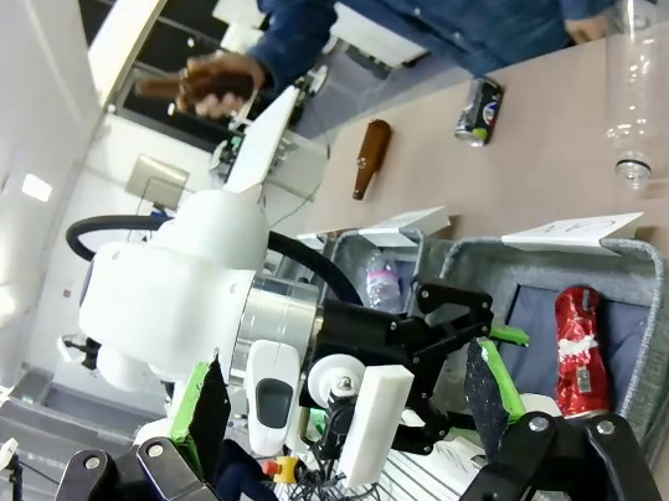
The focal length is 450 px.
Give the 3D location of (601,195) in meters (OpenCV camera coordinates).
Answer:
(0.314, -0.066, 0.469)

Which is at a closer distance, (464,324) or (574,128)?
(464,324)

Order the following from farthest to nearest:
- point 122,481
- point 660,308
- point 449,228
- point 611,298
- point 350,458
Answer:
point 449,228 > point 611,298 > point 660,308 > point 350,458 > point 122,481

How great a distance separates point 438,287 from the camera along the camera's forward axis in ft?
1.08

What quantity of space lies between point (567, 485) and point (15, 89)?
3.59m

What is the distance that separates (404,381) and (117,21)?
5361 millimetres

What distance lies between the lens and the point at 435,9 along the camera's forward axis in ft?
2.28

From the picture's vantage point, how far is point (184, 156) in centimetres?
550.9

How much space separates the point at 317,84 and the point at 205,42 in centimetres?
145.6

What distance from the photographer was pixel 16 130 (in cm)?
279.8

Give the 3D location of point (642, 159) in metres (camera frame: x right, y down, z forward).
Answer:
(0.311, -0.093, 0.378)

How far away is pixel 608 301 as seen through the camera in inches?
16.44

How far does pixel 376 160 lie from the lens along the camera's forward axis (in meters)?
1.02

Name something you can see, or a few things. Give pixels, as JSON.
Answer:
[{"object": "brown bottle", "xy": [165, 82]}]

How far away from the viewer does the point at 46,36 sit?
2.73 meters

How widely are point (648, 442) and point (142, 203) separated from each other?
225.72 inches

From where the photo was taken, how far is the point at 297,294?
0.33 meters

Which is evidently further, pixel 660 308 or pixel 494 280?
pixel 494 280
